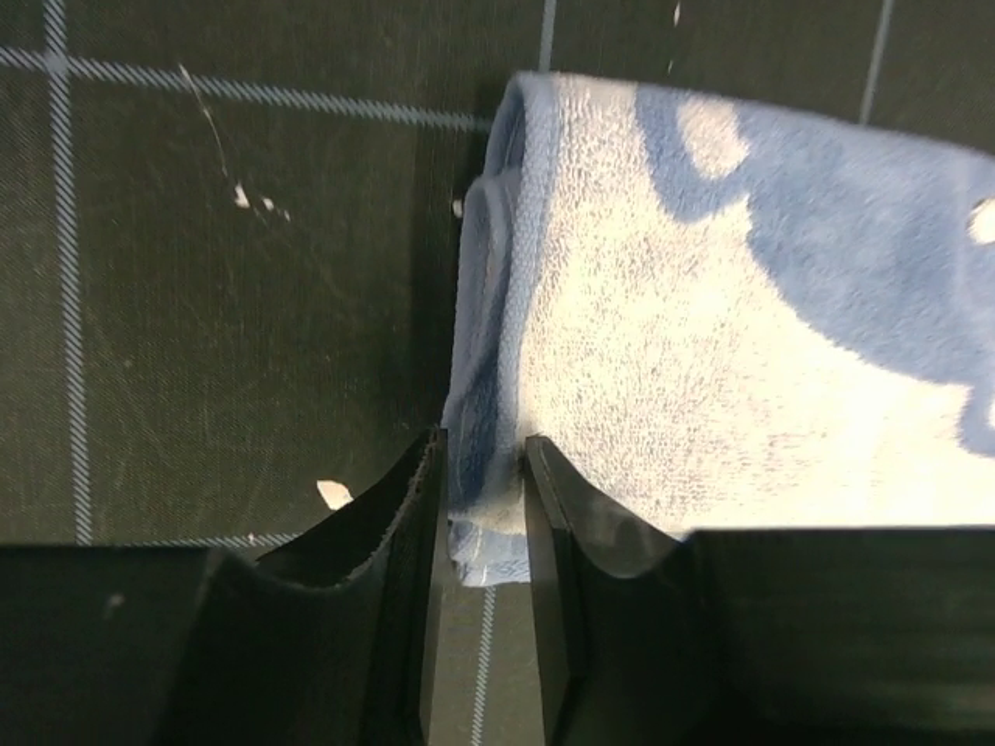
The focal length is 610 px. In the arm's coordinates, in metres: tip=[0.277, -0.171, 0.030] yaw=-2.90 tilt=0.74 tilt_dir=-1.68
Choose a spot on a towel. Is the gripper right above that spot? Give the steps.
Towel: at (726, 296)
Spot straight below the gripper: (485, 451)
Offset right in the image: about 0.060 m
Offset up in the image: about 0.037 m
Image right, in the arm's axes = (cos(yaw), sin(yaw)) = (cos(-2.90), sin(-2.90)) = (-0.971, -0.239)
Image up, in the arm's axes = (-sin(yaw), cos(yaw)) = (0.239, -0.971)
Move = offset right * image right + offset up * image up = 0.060 * (-0.971, -0.239) + 0.037 * (0.239, -0.971) = (-0.049, -0.050) m
New position = tip + move = (0.277, -0.171) + (-0.049, -0.050) = (0.228, -0.221) m
Length of the move = sqrt((-0.049)^2 + (-0.050)^2) = 0.070 m
Lined up (within 0.02 m)? 0.070 >= 0.02, so no
